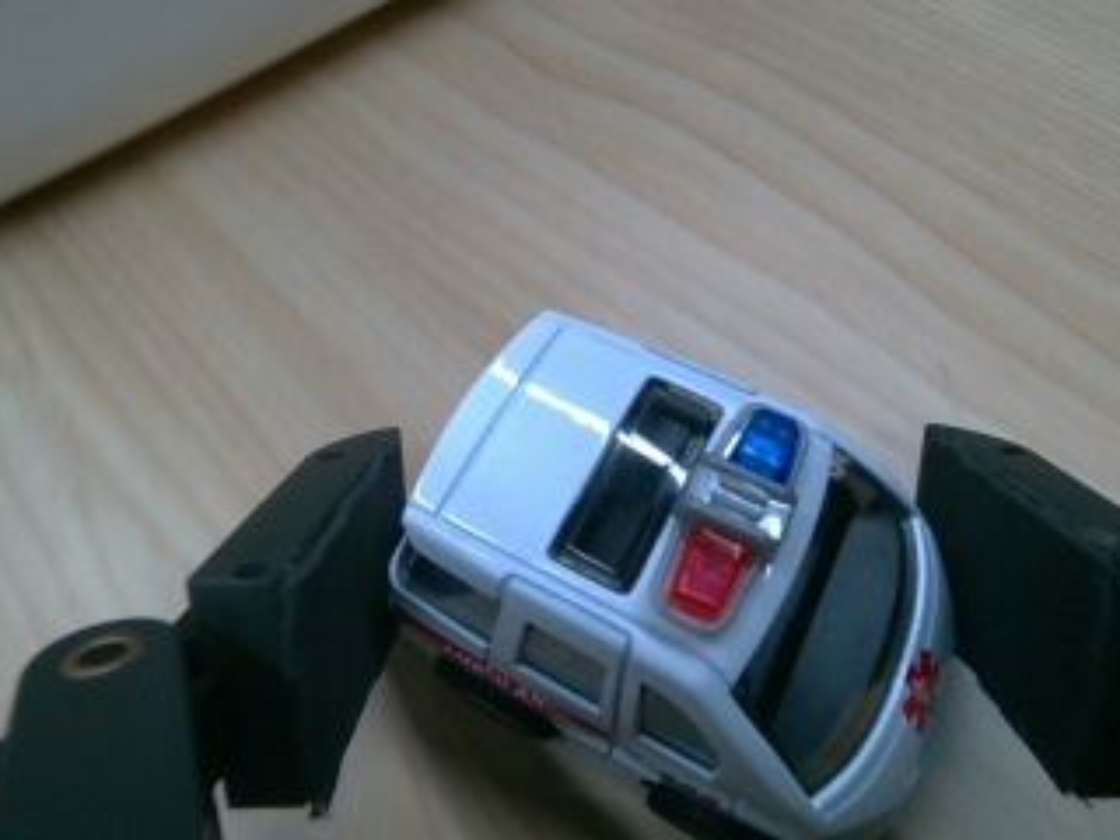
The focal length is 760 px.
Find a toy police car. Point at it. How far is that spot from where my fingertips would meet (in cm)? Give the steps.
Where the fingertips would meet: pixel (657, 464), depth: about 11.2 cm
Toy police car: pixel (666, 575), depth: about 7.1 cm
Forward = object depth - fingertip depth = 7.1 - 11.2 = -4.1 cm
Right of the fingertips: about -0.2 cm
Down from the fingertips: about 0.8 cm
Total distance = sqrt(forward^2 + right^2 + down^2) = sqrt((-4.1)^2 + (-0.2)^2 + 0.8^2) = 4.2 cm
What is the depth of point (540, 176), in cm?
14.0
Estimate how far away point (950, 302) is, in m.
0.127
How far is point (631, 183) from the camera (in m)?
0.139
